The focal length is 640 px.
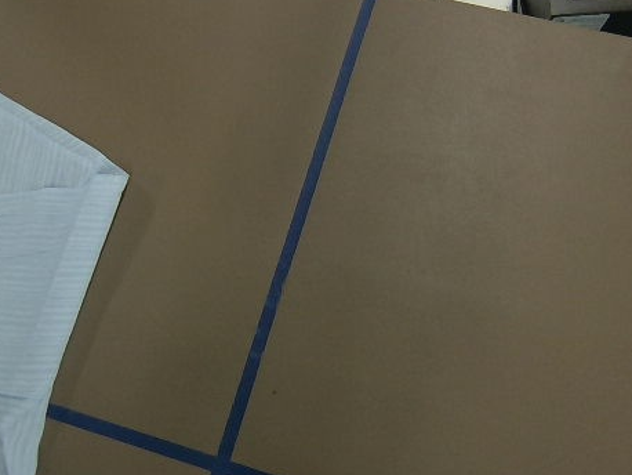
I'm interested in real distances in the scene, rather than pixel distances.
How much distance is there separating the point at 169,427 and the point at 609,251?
34.1 cm

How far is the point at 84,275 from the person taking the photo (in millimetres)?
464

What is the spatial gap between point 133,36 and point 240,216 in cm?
18.6

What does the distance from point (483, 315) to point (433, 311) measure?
35mm

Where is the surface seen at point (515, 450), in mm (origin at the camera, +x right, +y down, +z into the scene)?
(135, 144, 438)

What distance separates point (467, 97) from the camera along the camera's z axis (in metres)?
0.507

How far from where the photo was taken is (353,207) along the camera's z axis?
0.486 meters

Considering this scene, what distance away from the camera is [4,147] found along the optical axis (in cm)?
50.7

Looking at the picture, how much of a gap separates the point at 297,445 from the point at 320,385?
0.043 m

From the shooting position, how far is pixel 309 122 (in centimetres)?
50.6

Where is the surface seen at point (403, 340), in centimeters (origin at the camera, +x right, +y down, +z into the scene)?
(6.2, 7.3, 46.0)

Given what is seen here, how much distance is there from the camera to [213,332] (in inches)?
18.28

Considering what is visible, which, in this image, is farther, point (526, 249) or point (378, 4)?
point (378, 4)

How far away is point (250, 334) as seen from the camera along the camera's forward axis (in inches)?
18.23

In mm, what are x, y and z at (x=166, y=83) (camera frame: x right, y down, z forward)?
(-123, -127, 519)

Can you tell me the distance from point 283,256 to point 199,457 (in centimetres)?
15.3

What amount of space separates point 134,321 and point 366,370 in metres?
0.173

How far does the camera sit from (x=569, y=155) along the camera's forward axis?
49.2cm

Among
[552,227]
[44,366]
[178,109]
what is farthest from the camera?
[178,109]

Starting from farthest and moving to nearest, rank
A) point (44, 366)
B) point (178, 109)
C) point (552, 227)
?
point (178, 109)
point (552, 227)
point (44, 366)

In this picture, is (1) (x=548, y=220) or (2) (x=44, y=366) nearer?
(2) (x=44, y=366)

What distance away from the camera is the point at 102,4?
54.0cm
